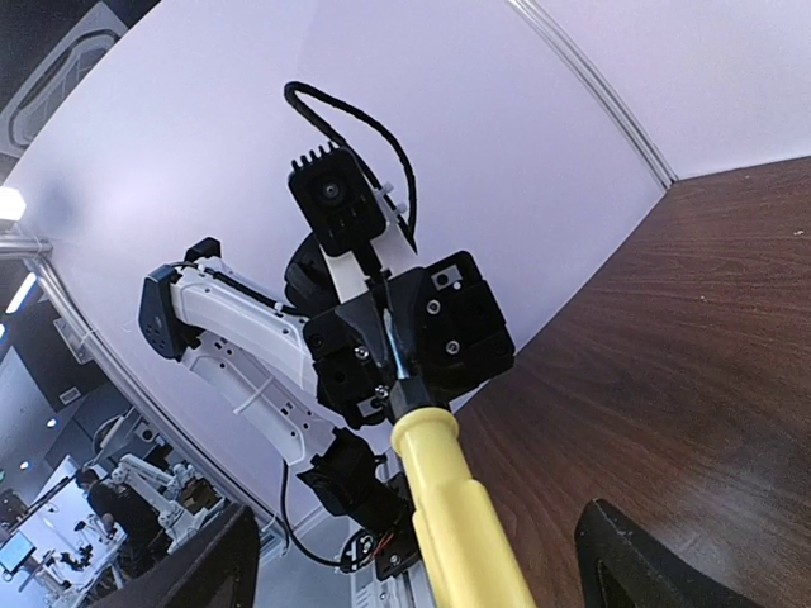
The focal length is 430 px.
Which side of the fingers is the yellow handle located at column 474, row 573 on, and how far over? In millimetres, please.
10 mm right

